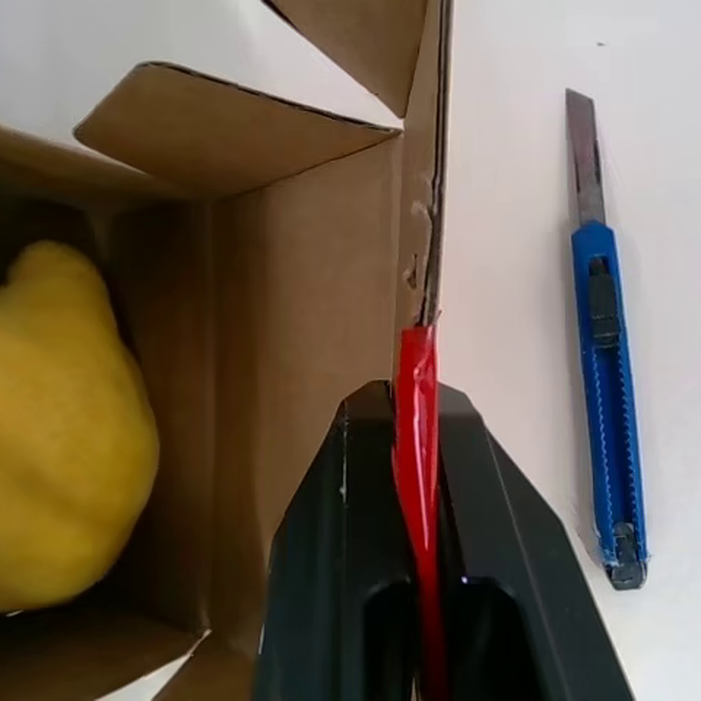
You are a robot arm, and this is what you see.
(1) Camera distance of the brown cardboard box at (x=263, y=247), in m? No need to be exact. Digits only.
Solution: 0.15
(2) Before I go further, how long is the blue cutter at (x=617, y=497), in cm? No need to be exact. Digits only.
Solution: 17
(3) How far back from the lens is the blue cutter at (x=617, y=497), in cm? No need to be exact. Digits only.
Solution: 18
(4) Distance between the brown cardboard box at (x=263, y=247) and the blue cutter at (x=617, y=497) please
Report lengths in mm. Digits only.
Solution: 132
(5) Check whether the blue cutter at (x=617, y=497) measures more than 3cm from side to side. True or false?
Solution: false
